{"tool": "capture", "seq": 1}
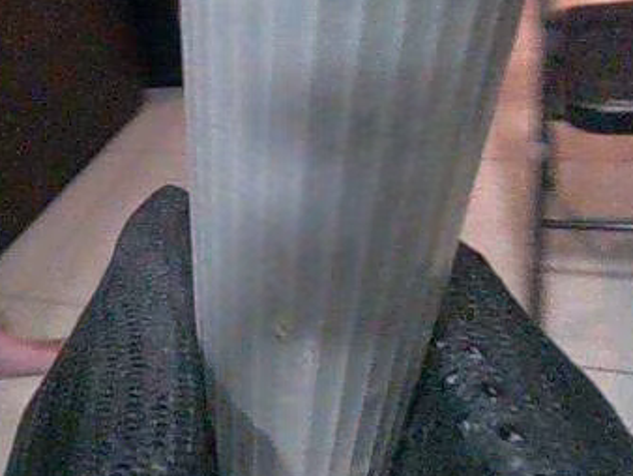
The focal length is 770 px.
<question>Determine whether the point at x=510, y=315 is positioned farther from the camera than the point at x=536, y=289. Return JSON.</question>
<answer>{"result": false}</answer>
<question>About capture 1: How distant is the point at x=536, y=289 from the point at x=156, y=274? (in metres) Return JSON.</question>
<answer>{"result_m": 1.117}</answer>
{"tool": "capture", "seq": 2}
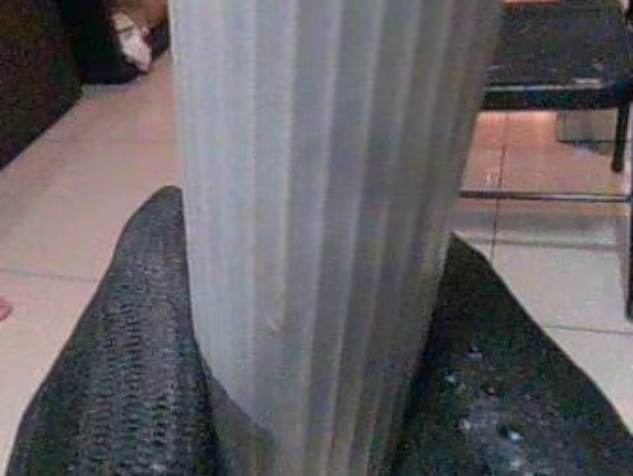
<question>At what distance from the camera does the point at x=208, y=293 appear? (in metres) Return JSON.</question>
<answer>{"result_m": 0.064}</answer>
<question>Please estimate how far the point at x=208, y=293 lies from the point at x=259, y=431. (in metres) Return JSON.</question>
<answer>{"result_m": 0.015}</answer>
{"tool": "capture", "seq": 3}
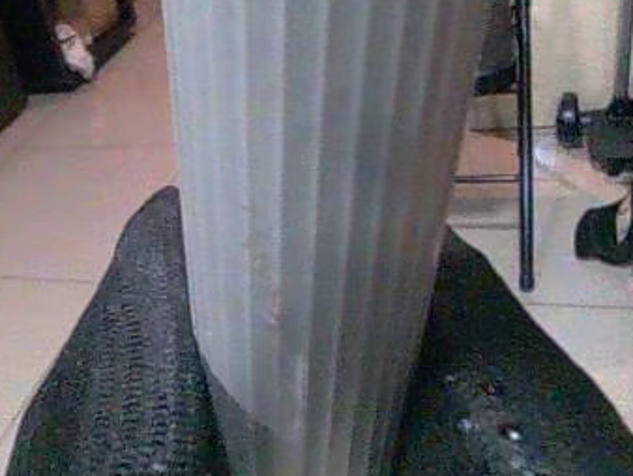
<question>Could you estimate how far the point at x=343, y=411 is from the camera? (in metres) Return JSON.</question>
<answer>{"result_m": 0.068}</answer>
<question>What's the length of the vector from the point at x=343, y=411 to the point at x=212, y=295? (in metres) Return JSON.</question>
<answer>{"result_m": 0.016}</answer>
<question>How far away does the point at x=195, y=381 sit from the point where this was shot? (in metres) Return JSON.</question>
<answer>{"result_m": 0.070}</answer>
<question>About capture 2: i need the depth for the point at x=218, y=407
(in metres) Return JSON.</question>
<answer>{"result_m": 0.072}</answer>
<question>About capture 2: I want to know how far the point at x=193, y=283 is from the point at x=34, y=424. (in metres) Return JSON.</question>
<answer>{"result_m": 0.020}</answer>
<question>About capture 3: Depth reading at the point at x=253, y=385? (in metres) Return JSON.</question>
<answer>{"result_m": 0.066}</answer>
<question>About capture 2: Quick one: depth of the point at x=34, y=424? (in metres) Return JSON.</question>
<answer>{"result_m": 0.070}</answer>
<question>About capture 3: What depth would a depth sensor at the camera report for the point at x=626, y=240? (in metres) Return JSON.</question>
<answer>{"result_m": 1.246}</answer>
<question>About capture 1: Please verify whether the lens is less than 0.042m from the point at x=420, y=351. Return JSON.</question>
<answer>{"result": false}</answer>
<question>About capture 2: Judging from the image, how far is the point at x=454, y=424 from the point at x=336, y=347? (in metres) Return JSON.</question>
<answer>{"result_m": 0.018}</answer>
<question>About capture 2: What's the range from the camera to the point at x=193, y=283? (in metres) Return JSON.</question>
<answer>{"result_m": 0.066}</answer>
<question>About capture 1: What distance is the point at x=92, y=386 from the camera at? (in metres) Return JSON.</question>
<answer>{"result_m": 0.068}</answer>
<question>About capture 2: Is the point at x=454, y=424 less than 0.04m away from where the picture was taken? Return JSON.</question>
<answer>{"result": false}</answer>
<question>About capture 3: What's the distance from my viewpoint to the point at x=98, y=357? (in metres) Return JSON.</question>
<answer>{"result_m": 0.070}</answer>
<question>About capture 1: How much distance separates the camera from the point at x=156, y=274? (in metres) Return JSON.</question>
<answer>{"result_m": 0.075}</answer>
